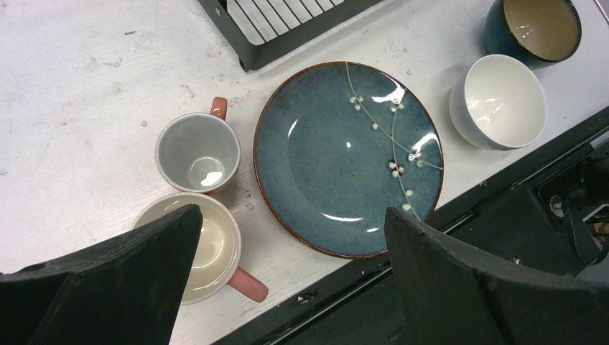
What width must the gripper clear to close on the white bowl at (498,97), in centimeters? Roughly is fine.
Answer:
11
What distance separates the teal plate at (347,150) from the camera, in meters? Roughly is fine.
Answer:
0.35
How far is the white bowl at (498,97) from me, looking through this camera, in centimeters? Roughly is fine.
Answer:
41
